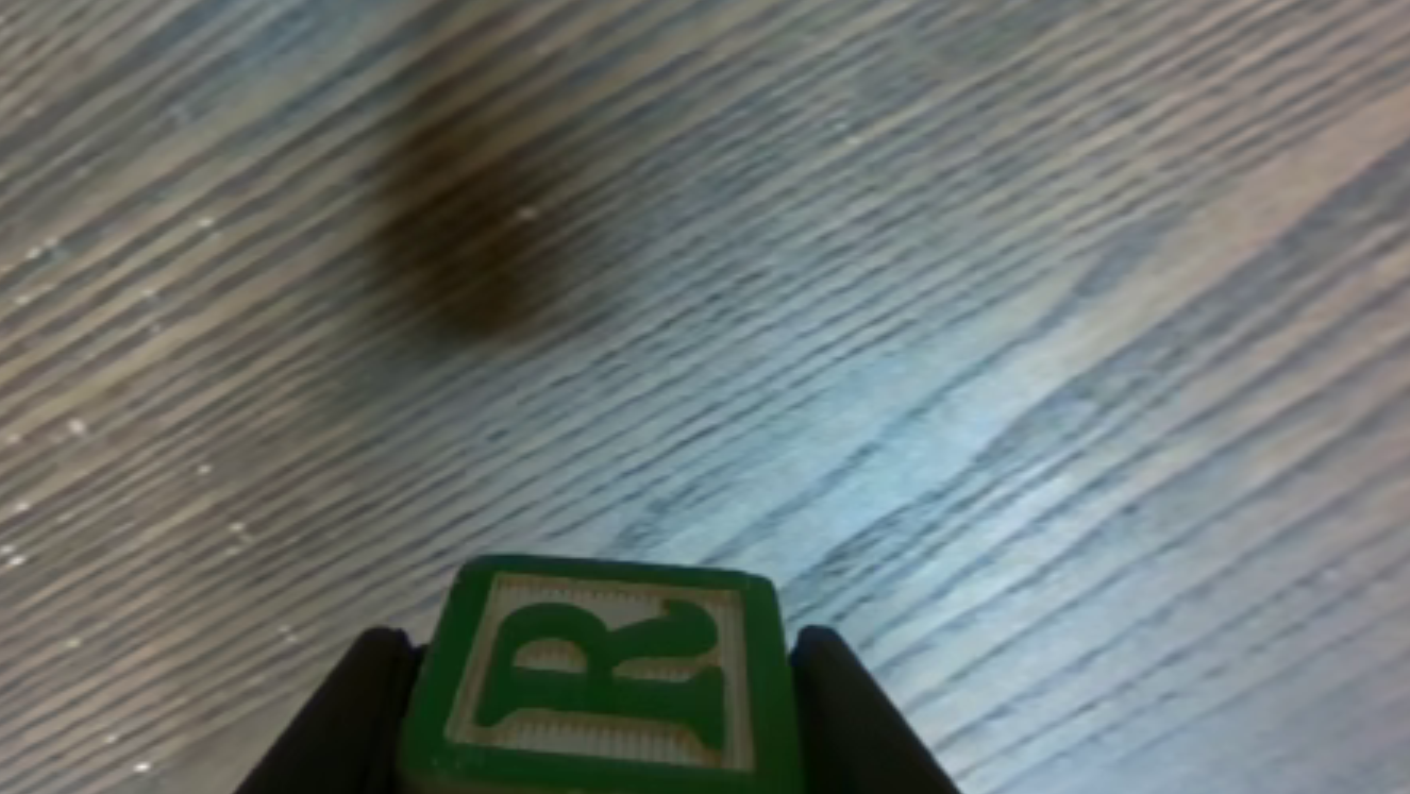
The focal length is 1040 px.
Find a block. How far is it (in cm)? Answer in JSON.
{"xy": [601, 741], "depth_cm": 7.7}
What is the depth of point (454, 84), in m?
0.130
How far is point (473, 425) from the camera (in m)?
0.146
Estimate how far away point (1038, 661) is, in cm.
16.4
